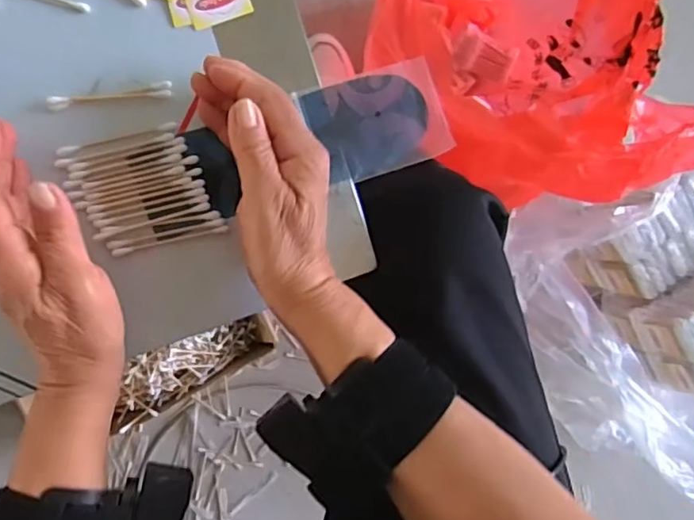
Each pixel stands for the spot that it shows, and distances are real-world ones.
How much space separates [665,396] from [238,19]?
0.767m

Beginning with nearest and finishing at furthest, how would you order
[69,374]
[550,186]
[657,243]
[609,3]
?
[69,374]
[550,186]
[609,3]
[657,243]

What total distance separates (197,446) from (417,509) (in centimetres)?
59.0

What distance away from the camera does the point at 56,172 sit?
1.104ft

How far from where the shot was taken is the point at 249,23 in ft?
1.174

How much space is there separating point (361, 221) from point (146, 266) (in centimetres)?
14.3

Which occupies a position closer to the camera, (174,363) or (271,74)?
(271,74)

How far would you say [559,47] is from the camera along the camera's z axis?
77.4cm

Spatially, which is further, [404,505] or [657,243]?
[657,243]

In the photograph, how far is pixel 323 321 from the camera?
0.309 m

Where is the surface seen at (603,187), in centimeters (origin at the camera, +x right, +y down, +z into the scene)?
(25.7, -7.5, 60.5)

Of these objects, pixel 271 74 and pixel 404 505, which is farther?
pixel 271 74

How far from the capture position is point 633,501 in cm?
104.7

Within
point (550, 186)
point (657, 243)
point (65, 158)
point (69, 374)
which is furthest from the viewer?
point (657, 243)

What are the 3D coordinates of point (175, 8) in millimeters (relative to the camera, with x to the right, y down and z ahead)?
(-107, -157, 342)

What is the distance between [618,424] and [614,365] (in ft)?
0.644

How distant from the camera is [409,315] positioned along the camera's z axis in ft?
1.230

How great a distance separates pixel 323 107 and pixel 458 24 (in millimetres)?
559

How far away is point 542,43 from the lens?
81.2cm

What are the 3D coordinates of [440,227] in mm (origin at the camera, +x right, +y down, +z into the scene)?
(60, -22, 384)

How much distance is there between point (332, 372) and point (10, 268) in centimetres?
17.0

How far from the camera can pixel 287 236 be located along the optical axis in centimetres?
29.9

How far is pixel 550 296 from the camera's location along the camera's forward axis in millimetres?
744
